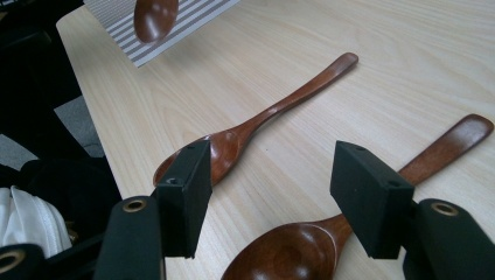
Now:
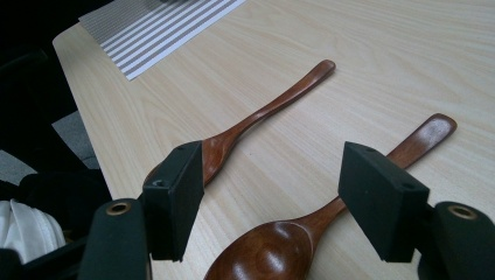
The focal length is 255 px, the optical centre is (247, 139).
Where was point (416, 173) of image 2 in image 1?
[447, 177]
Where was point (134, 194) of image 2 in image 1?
[143, 187]
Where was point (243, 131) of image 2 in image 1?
[259, 125]
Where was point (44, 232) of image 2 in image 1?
[46, 223]
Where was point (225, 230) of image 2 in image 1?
[241, 229]
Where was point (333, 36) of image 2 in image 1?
[355, 28]
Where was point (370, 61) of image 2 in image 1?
[396, 55]
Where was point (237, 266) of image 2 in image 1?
[254, 269]
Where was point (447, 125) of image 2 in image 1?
[483, 127]
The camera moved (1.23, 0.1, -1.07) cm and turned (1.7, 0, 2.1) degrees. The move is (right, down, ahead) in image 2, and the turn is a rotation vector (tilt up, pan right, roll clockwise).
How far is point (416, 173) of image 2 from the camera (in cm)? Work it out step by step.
Match in image 1: (447, 177)
Lens distortion: small
Without the rotation = (447, 177) rotated by (-1.7, 0, -2.1) degrees = (449, 177)
Disparity in x = 449 - 416 = 33 px
Pixels from centre = 449 - 247 = 202 px
Depth = (focal length * move right - pixels from centre * move ahead) / disparity = (255 * 1.23 - 202 * (-1.07)) / 33 = (313.65 - (-216.14)) / 33 = 529.79 / 33 = 16.1 cm
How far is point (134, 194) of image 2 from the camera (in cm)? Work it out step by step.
Match in image 1: (143, 187)
Lens distortion: small
Without the rotation = (143, 187) rotated by (-1.7, 0, -2.1) degrees = (144, 199)
Disparity in x = 144 - 134 = 10 px
Pixels from centre = 144 - 247 = -103 px
Depth = (focal length * move right - pixels from centre * move ahead) / disparity = (255 * 1.23 - (-103) * (-1.07)) / 10 = (313.65 - 110.21) / 10 = 203.44 / 10 = 20.3 cm
